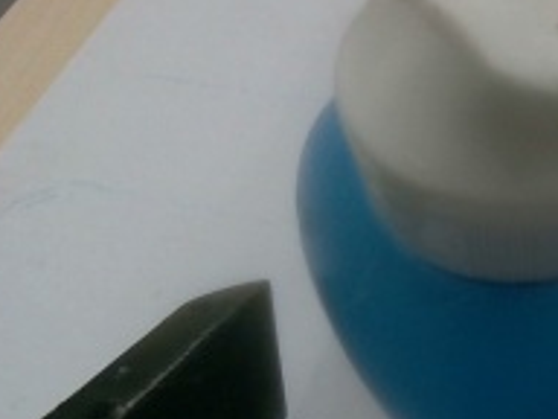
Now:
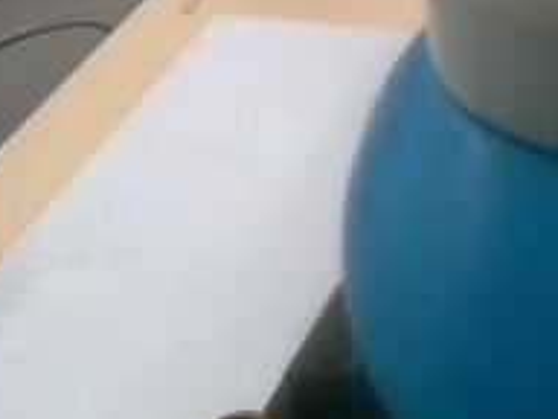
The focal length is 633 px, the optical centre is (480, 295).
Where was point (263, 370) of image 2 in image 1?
hidden
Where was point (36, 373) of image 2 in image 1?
[4, 317]
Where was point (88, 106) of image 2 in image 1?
[48, 25]
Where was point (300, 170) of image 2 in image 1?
[275, 102]
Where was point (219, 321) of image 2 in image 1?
[191, 265]
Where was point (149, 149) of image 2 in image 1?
[114, 77]
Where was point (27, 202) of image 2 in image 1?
out of view
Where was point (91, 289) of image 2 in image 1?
[57, 229]
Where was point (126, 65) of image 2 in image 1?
out of view
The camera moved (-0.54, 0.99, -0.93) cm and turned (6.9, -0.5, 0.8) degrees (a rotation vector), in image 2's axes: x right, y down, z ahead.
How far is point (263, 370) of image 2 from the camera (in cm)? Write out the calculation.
Same point in image 1: hidden, so can't triangulate
Estimated depth ≈ 26.7 cm
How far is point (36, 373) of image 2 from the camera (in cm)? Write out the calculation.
Same point in image 1: (4, 317)
Lens distortion: too large to triangulate
Estimated depth ≈ 27.5 cm
